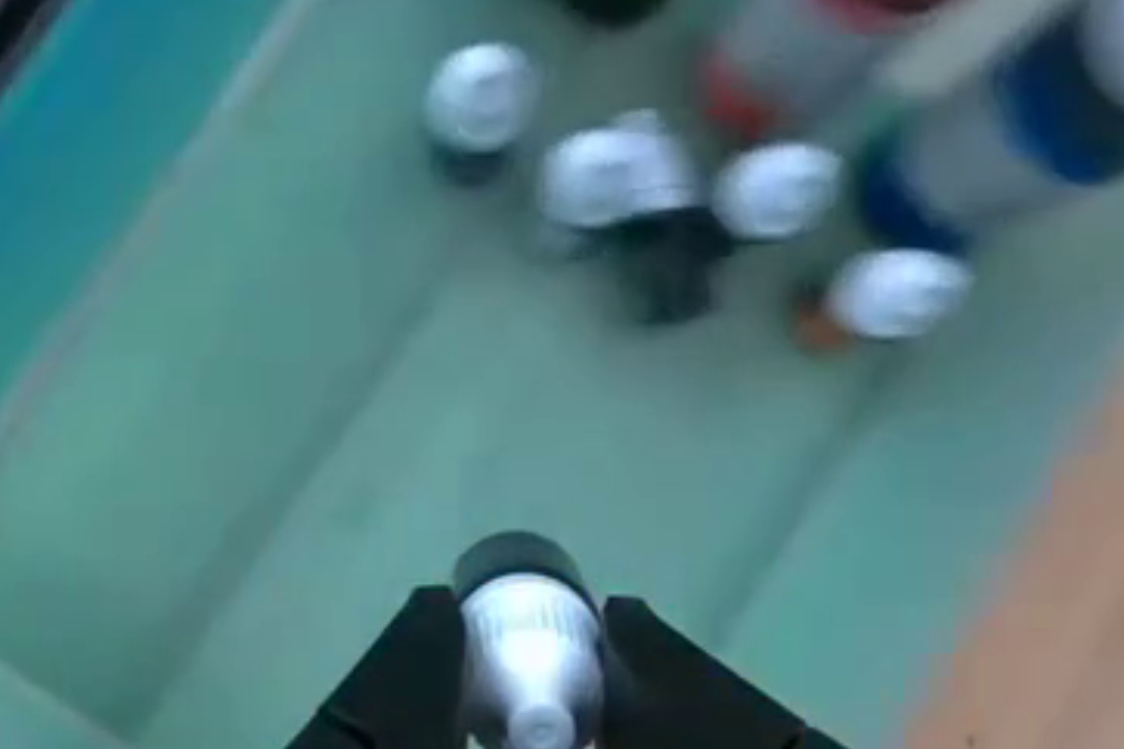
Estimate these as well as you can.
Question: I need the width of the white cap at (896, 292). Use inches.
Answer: 0.7

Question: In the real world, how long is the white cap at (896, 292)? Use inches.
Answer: 1.1

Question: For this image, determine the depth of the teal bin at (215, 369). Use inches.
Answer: 9.2

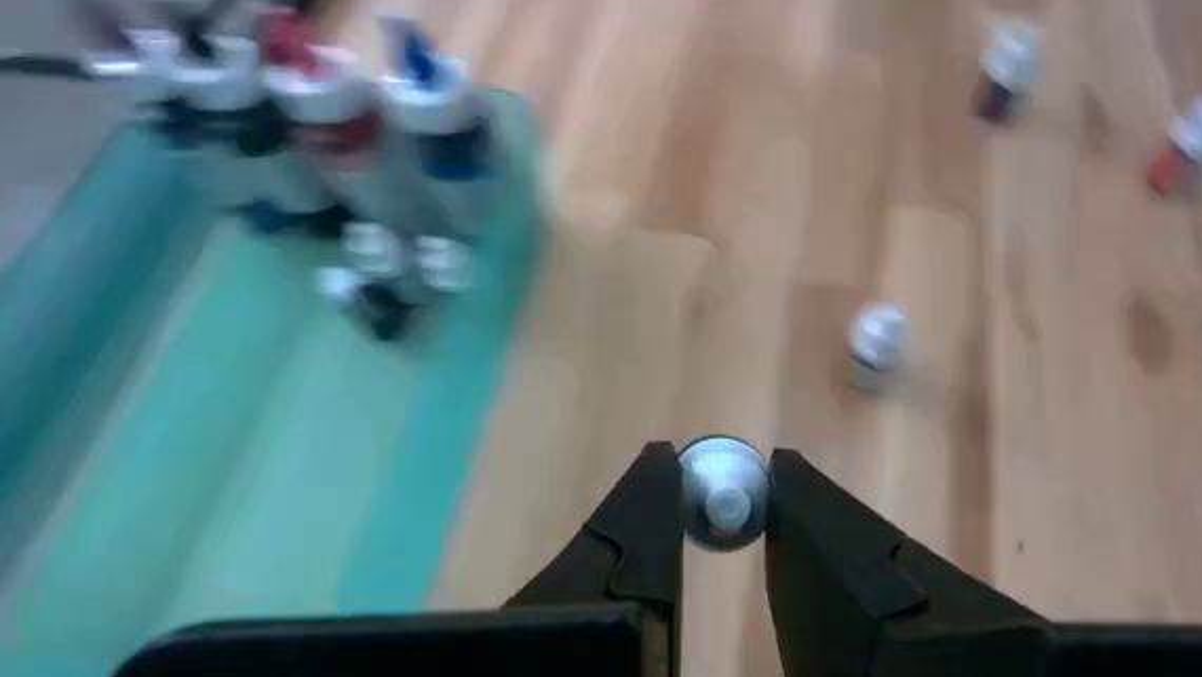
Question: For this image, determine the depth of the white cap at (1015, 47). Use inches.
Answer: 12.3

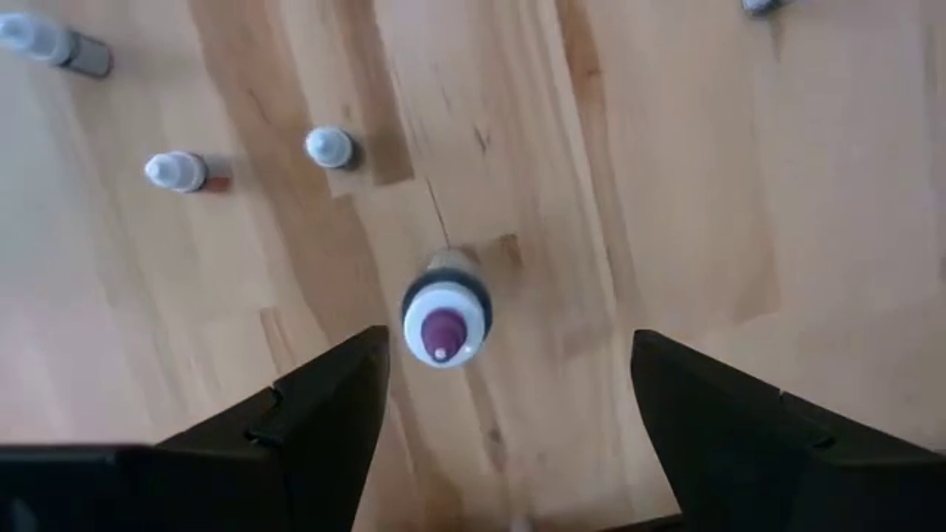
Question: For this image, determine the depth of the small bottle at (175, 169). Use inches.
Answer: 8.1

